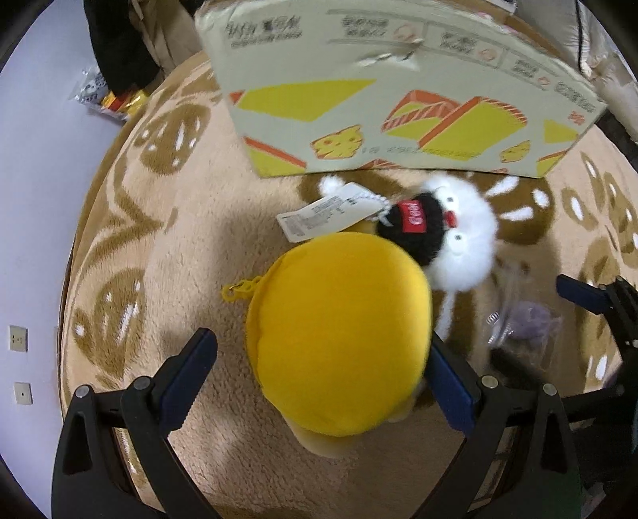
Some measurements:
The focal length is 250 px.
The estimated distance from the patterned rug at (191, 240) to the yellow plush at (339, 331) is 5 inches.
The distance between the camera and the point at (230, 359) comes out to 5 inches.
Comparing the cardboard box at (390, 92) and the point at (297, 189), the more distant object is the point at (297, 189).
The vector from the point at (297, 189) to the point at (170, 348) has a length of 5 inches.
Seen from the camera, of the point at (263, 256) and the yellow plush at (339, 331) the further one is the point at (263, 256).
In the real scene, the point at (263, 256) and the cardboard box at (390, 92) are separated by 4 inches, point to point.
